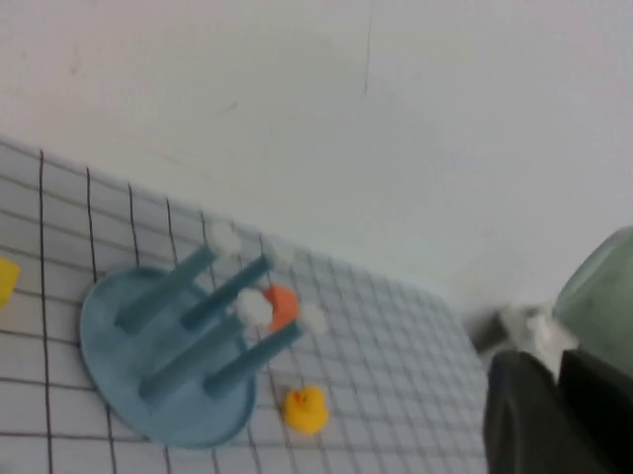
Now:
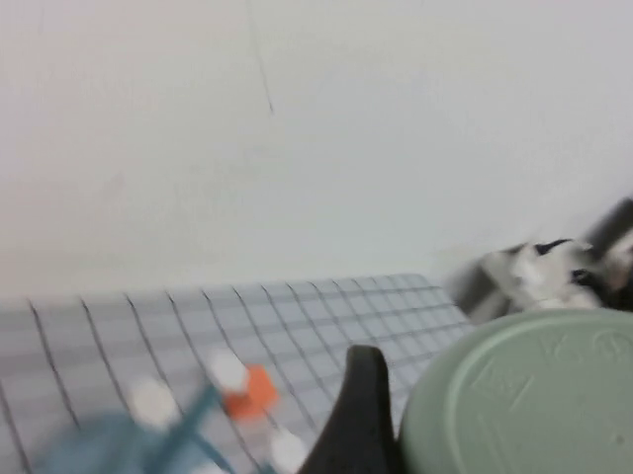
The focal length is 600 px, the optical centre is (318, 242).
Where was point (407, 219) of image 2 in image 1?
[448, 235]
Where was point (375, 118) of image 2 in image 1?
[449, 125]
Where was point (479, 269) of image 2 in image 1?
[495, 317]
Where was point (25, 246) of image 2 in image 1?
[147, 127]
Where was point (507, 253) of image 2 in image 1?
[525, 311]
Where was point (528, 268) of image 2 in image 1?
[543, 326]
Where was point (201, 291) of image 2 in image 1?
[258, 230]
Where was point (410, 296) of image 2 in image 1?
[429, 313]
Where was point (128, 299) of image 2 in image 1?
[201, 211]
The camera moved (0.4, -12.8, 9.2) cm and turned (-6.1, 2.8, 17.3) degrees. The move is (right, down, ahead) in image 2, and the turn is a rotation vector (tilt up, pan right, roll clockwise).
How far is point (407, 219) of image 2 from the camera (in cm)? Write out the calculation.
Same point in image 1: (448, 235)
Lens distortion: small
Corrected for the turn = (448, 235) rotated by (6.1, -2.8, -17.3) degrees = (402, 138)
Disparity in y = 138 - 219 = -81 px
Pixels from centre = 138 - 242 = -104 px
Depth = (focal length · move down - pixels from centre · move ahead) / disparity = (600 · (-12.8) - (-104) · 9.2) / (-81) = (-7680 - (-956.8)) / (-81) = -6723.2 / (-81) = 83.0 cm
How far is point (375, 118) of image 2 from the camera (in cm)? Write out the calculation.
Same point in image 1: (449, 125)
Lens distortion: small
Corrected for the turn = (449, 125) rotated by (6.1, -2.8, -17.3) degrees = (371, 29)
Disparity in y = 29 - 118 = -89 px
Pixels from centre = 29 - 242 = -213 px
Depth = (focal length · move down - pixels from centre · move ahead) / disparity = (600 · (-12.8) - (-213) · 9.2) / (-89) = (-7680 - (-1959.6)) / (-89) = -5720.4 / (-89) = 64.3 cm
